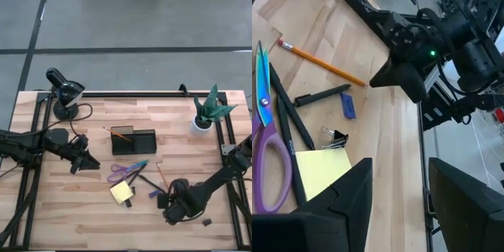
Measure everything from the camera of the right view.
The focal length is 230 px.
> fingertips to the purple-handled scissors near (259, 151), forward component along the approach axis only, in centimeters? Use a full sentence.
Counting only the direction the gripper points, the purple-handled scissors near (259, 151) is ahead of the jaw tips by 11.6 centimeters.
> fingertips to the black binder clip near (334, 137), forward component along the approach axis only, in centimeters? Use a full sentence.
Counting only the direction the gripper points, the black binder clip near (334, 137) is ahead of the jaw tips by 19.7 centimeters.
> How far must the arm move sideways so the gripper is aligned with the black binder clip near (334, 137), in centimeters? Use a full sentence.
To be in line with the black binder clip near (334, 137), the fingertips should slide 7.5 centimeters to the left.
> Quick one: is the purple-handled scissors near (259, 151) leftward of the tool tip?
Yep
